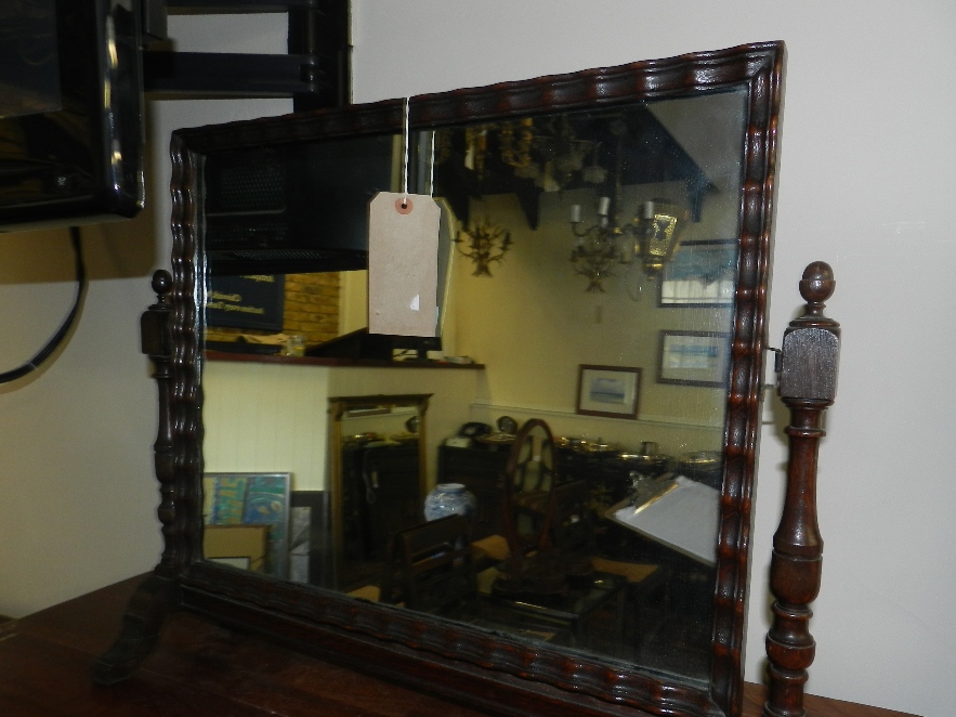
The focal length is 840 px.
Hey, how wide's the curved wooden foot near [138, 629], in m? 0.03
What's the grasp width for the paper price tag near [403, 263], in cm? 5
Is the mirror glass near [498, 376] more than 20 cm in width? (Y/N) Y
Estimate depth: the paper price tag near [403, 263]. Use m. 0.62
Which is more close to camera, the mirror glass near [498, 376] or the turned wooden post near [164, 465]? mirror glass
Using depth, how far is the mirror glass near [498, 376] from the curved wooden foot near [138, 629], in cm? 38
